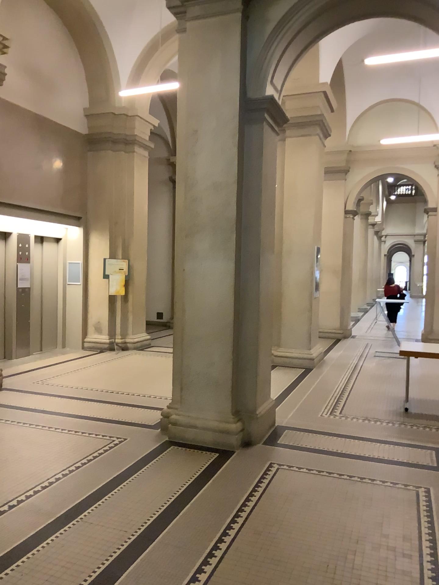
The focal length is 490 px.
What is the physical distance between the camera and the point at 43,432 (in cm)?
460

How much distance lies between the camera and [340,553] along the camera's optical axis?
2.79 m

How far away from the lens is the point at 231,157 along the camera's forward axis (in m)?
4.43

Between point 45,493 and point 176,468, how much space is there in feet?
3.27

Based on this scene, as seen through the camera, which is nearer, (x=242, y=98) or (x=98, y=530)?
(x=98, y=530)

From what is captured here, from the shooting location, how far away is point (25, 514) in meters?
3.12

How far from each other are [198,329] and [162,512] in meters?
1.79

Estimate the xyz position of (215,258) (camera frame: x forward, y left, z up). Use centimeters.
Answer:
(451, 3, 26)

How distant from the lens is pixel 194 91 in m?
4.57

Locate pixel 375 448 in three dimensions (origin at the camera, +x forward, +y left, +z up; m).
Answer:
(4.41, -1.42, -1.47)

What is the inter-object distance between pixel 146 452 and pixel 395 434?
2402mm

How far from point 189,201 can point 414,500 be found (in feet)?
10.1

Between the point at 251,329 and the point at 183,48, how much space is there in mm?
2734

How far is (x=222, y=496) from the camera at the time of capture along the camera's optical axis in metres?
3.44

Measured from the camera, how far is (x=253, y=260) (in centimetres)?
454

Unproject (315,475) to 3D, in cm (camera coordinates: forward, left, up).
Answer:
(382, -76, -149)

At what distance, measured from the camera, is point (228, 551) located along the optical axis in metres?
2.80

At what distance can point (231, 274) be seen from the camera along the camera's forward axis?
446 cm

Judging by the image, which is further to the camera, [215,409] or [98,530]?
[215,409]

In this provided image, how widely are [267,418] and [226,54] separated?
11.3 ft
